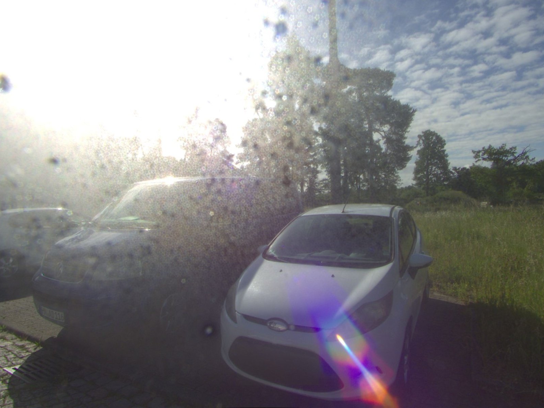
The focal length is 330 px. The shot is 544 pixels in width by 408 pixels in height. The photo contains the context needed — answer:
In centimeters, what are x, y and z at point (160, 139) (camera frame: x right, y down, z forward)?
(-1156, -645, 3432)

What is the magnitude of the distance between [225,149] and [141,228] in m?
59.8

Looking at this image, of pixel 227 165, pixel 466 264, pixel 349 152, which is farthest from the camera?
pixel 227 165

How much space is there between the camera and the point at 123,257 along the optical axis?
11.0ft

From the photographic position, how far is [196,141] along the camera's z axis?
2509 inches

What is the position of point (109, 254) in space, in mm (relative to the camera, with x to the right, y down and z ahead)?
(-1689, 502, 3399)

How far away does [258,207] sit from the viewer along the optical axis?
542cm

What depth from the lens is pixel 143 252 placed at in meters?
3.48

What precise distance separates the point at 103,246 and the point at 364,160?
53288 mm

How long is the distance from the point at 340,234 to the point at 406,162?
42422 mm

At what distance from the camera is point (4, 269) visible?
22.2 feet

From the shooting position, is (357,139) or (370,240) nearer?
(370,240)

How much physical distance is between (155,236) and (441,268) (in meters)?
5.15

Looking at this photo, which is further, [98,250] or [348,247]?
[348,247]

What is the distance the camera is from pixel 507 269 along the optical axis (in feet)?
18.5

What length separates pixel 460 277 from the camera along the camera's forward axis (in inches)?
224

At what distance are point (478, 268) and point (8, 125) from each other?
28.3 m

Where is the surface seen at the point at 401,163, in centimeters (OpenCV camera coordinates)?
(1665, -502, 4380)

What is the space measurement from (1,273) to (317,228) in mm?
6695

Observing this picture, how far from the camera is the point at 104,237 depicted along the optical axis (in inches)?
144

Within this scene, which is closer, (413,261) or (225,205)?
(413,261)

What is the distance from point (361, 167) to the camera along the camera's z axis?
53.0 meters

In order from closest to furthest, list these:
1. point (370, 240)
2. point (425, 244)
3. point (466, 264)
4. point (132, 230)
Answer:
1. point (132, 230)
2. point (425, 244)
3. point (370, 240)
4. point (466, 264)
